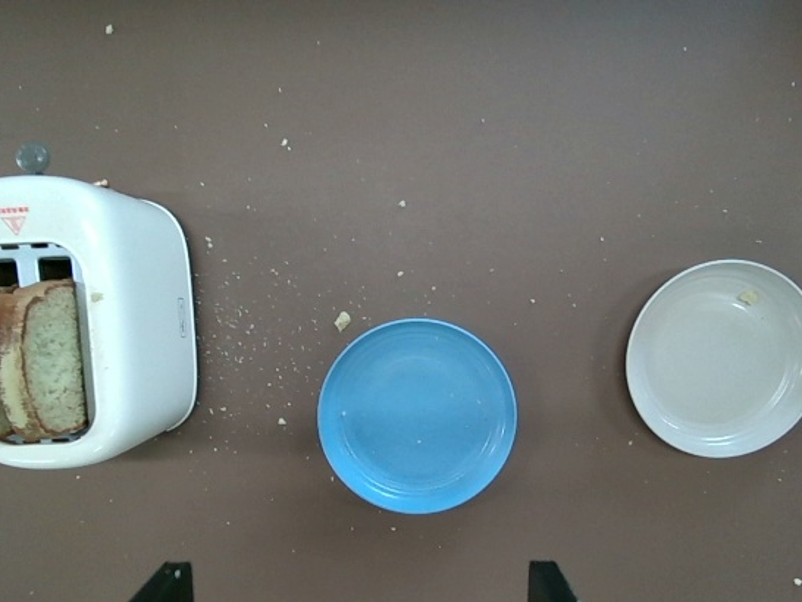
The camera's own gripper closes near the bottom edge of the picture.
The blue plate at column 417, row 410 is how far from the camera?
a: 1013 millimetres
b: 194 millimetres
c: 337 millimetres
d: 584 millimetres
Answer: d
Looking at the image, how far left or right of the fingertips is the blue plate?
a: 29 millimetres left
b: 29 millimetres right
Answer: b
